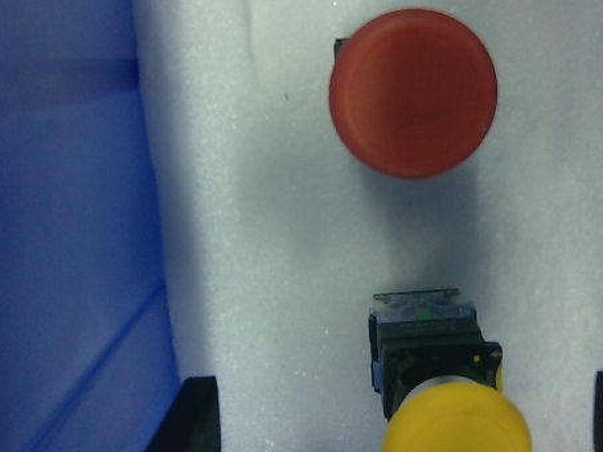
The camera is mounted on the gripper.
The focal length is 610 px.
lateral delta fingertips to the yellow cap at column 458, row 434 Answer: Right 0.5 in.
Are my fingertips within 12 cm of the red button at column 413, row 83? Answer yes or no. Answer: Yes.
